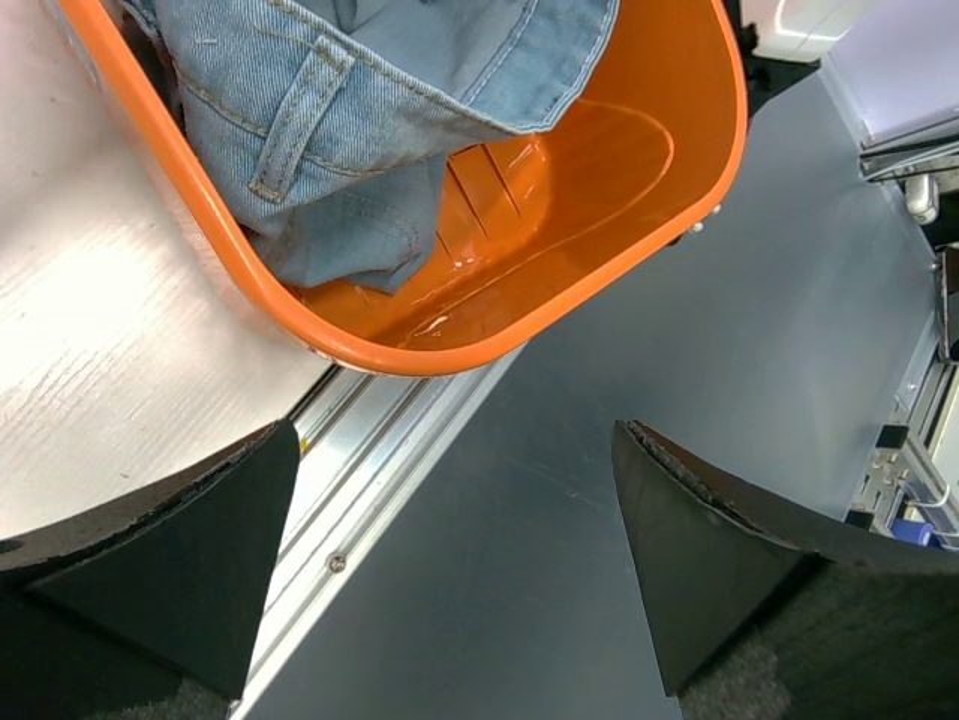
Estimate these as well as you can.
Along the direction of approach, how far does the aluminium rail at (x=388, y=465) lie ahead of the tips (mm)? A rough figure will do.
Around 107 mm forward.
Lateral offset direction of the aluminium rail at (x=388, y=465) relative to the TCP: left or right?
Going by the photo, left.
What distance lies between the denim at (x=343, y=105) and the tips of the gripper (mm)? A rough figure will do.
115 mm, roughly.
